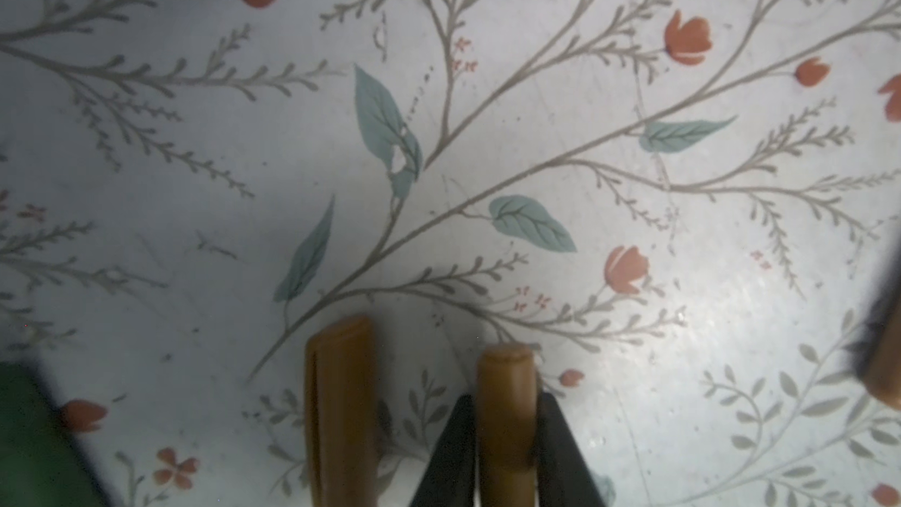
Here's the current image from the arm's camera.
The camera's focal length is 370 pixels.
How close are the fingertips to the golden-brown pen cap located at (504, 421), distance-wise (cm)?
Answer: 2.0
